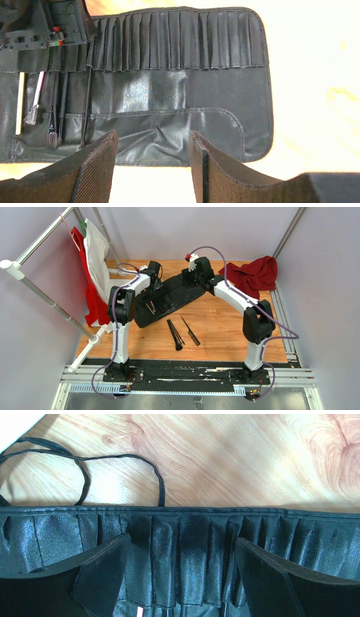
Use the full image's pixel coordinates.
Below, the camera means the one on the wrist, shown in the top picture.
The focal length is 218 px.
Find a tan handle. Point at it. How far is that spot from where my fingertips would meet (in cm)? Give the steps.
Where the fingertips would meet: pixel (153, 136), depth ≈ 14.9 cm
Tan handle: pixel (20, 109), depth ≈ 32.3 cm
Forward = object depth - fingertip depth = 32.3 - 14.9 = 17.4 cm
Right of the fingertips ≈ -20.6 cm
Down from the fingertips ≈ -1.7 cm
Distance = √(forward² + right² + down²) = √(17.4² + (-20.6)² + (-1.7)²) = 27.0 cm
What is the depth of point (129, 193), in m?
0.301
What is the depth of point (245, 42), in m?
0.302
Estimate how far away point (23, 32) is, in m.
0.235
